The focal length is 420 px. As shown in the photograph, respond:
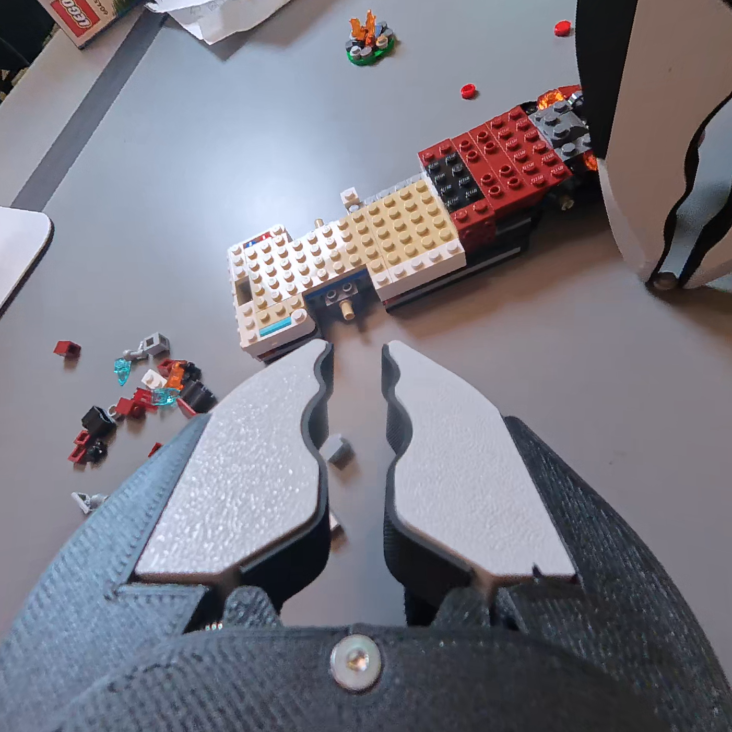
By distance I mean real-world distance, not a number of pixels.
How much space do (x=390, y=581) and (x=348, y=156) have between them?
8.93 inches

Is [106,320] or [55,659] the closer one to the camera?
[55,659]

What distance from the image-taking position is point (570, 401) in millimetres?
159

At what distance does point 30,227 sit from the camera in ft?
1.059

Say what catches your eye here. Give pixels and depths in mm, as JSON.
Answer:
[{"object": "smooth grey table", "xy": [205, 155], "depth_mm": 297}, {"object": "small round grey stud", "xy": [664, 280], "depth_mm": 163}, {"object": "half-built brick model", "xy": [378, 232], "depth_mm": 193}]

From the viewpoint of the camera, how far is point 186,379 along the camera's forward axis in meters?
0.214

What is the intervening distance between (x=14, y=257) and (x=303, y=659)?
38.4cm

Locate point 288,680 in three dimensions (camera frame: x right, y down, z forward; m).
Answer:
(-0.009, 0.036, 0.047)

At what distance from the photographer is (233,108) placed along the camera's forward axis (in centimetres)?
31.0

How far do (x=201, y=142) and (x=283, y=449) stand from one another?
300mm

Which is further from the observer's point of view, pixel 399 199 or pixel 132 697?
pixel 399 199

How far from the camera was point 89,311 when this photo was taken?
26.7cm

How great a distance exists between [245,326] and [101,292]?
0.141m

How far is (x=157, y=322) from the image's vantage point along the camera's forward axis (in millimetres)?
244

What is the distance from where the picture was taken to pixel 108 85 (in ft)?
1.278

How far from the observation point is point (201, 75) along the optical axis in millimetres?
342

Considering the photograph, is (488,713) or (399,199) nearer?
(488,713)

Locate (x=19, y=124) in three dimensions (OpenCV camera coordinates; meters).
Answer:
(-0.342, -0.237, 0.415)
